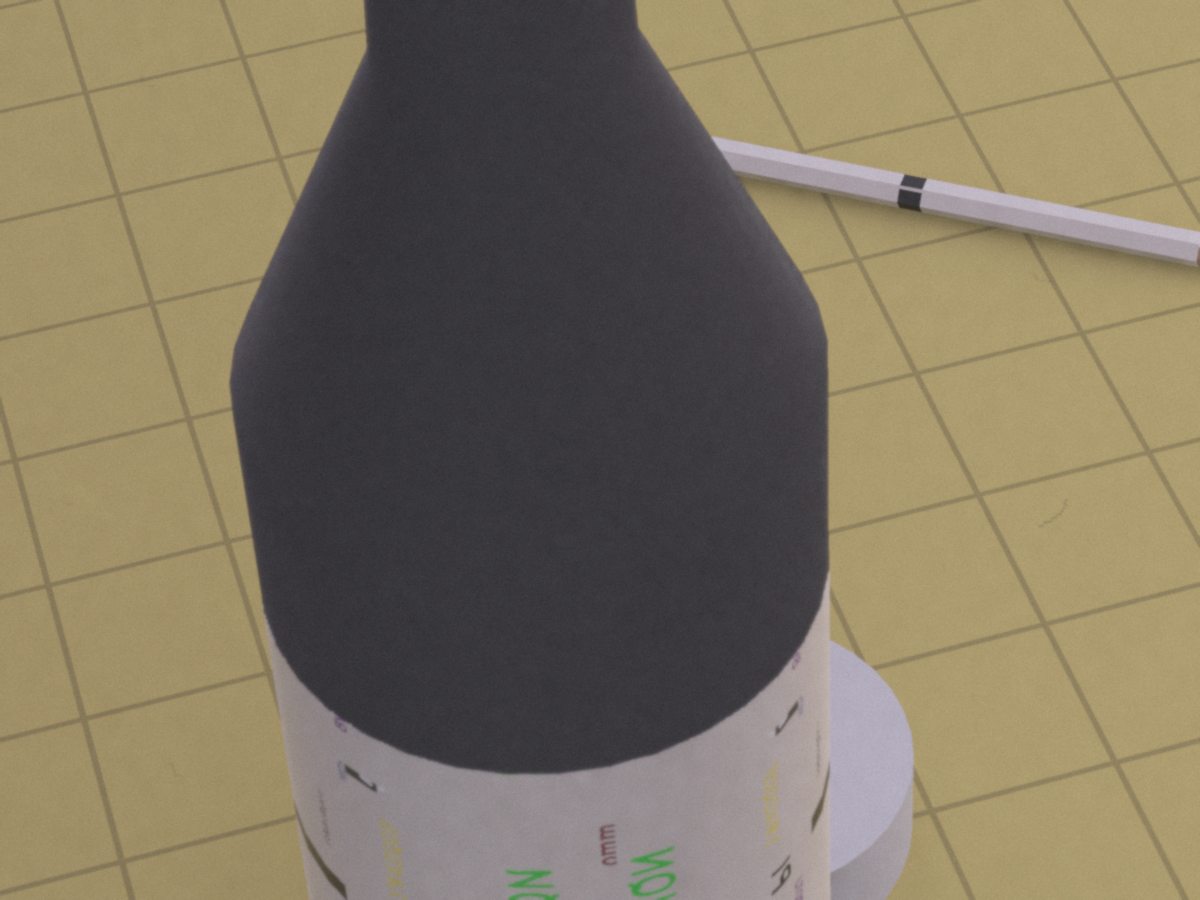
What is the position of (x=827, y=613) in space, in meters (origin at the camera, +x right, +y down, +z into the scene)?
(0.030, 0.022, 0.512)

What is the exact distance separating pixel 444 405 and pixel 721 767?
0.07m

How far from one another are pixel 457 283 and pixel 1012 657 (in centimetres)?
27.0

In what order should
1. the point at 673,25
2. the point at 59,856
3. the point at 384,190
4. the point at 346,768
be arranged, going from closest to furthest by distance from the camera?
the point at 384,190 → the point at 346,768 → the point at 59,856 → the point at 673,25

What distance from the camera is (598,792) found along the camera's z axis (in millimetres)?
490

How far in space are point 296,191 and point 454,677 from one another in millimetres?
329

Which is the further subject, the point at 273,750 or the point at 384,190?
the point at 273,750

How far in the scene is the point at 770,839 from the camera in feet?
1.70

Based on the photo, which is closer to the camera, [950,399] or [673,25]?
[950,399]

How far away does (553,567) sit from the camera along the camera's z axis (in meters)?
0.46

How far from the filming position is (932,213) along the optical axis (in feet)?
2.55

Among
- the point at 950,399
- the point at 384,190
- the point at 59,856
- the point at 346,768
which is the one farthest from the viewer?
the point at 950,399

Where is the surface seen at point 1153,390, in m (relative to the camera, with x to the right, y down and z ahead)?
(0.106, -0.011, 0.740)

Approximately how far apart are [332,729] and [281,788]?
0.609 ft

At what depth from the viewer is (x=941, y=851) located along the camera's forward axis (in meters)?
0.66

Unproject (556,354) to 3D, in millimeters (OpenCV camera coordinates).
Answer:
(-5, -11, 450)

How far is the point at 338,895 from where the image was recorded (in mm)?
529

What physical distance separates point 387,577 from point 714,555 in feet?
0.13

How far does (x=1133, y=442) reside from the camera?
731 millimetres

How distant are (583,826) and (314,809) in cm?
4.5

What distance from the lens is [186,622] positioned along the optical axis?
0.71 metres

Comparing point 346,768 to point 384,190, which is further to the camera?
point 346,768

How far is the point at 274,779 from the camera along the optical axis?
0.68 m
